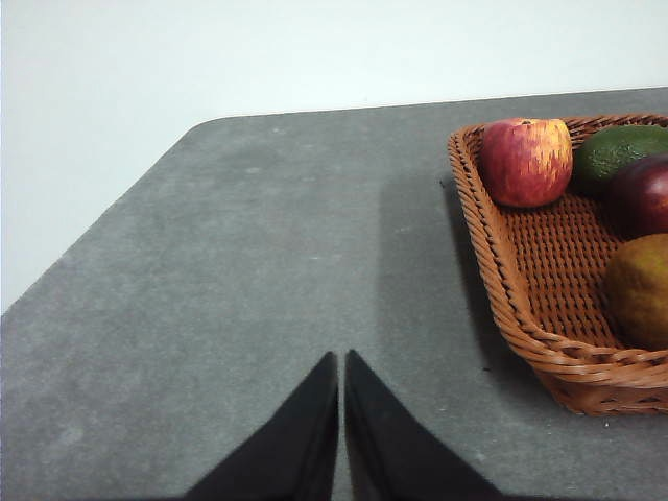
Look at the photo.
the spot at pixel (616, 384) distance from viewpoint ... 19 centimetres.
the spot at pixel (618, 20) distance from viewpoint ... 63 centimetres.
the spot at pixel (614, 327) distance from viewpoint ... 27 centimetres.
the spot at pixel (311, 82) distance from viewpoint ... 69 centimetres.
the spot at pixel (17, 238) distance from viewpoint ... 84 centimetres.
